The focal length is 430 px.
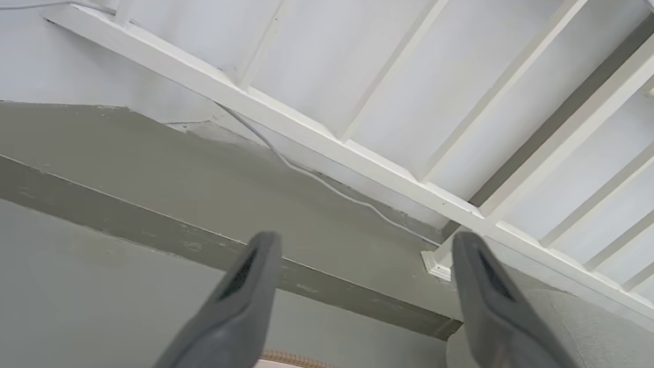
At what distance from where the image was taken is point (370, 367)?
750mm

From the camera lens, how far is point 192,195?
2.427 ft

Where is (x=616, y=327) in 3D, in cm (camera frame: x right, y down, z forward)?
(45.3, 22.3, 62.3)

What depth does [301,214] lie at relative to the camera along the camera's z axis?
87.1cm

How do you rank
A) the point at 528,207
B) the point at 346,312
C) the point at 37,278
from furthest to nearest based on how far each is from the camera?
the point at 528,207 → the point at 346,312 → the point at 37,278

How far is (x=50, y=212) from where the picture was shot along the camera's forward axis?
643mm

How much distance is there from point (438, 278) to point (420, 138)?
35.0cm

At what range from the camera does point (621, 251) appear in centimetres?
103.5

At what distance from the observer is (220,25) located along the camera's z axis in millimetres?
838

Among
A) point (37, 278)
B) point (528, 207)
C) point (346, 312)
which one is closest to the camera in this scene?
point (37, 278)

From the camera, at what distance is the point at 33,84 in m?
0.680

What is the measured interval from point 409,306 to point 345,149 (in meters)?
0.347

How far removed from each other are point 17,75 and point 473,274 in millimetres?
763

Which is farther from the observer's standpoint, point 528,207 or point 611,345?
point 528,207

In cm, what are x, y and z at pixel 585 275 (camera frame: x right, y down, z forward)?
(67.2, 23.6, 105.8)

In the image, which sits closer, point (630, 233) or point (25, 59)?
point (25, 59)

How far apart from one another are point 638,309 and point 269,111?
1.194m

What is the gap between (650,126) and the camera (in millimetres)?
998

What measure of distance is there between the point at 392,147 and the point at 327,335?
517 millimetres

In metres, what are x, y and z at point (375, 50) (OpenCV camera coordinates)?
(0.105, -0.285, 0.941)

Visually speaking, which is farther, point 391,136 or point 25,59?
point 391,136

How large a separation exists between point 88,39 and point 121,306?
0.406 m

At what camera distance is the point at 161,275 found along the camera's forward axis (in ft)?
2.196
